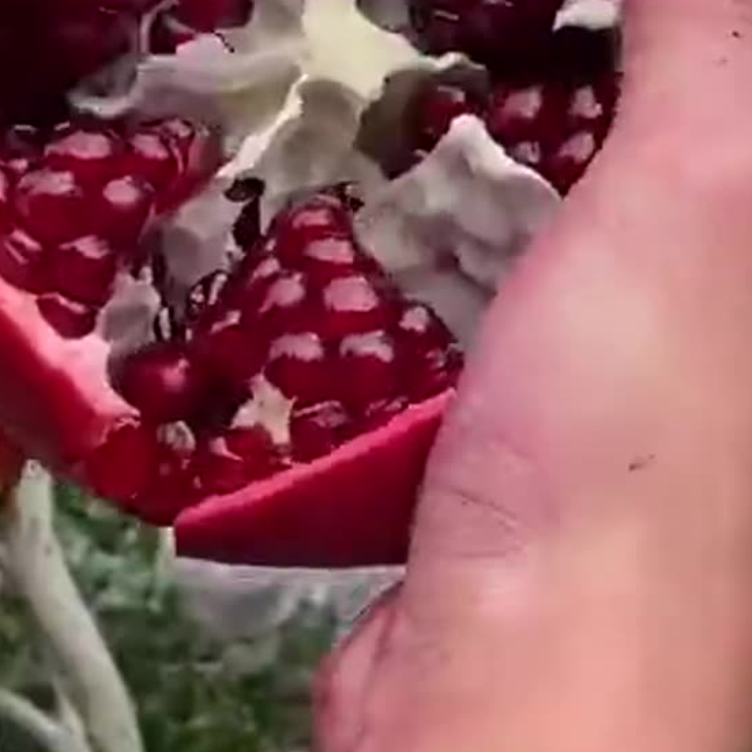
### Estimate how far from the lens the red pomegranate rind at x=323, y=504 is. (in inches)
18.8

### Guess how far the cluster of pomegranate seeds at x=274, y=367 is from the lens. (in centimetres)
49.4

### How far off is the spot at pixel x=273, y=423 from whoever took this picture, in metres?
0.493

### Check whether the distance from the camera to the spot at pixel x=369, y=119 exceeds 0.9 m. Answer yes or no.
no

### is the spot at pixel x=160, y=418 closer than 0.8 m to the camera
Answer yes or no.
yes

